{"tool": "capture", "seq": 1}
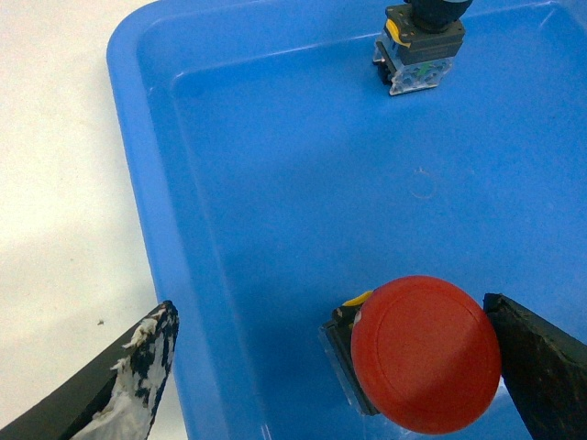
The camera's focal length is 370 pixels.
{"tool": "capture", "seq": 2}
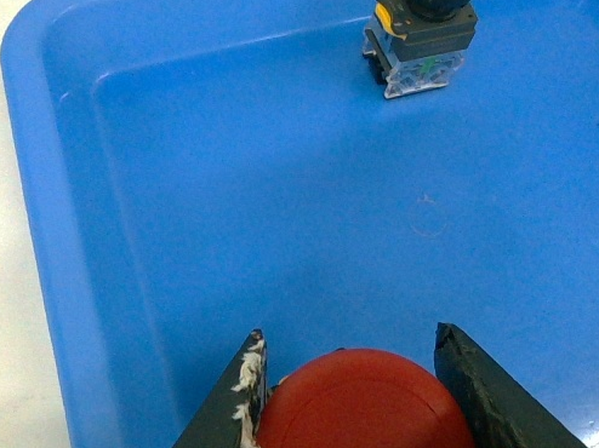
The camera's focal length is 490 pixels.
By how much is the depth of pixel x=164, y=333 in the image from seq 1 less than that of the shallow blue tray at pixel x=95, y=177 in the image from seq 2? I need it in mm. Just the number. 90
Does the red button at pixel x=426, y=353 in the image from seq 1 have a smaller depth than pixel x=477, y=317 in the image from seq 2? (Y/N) Y
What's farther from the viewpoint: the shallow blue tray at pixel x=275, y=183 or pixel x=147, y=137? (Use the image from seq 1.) shallow blue tray at pixel x=275, y=183
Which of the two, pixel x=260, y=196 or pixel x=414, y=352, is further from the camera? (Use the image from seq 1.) pixel x=260, y=196
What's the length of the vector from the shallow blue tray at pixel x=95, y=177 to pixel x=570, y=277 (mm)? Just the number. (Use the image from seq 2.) 185
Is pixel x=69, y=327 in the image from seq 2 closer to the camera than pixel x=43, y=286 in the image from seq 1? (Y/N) Y
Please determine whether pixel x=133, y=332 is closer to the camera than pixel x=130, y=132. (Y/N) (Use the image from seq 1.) Y
